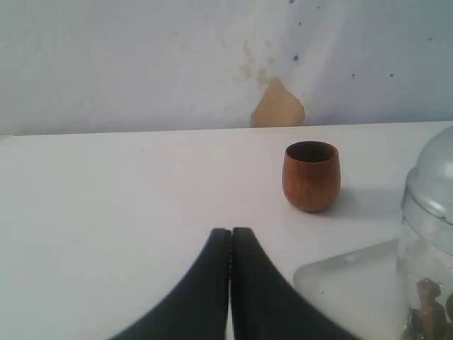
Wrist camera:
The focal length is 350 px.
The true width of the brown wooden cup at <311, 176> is 2.8 inches.
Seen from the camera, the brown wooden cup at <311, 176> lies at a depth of 16.2 inches.
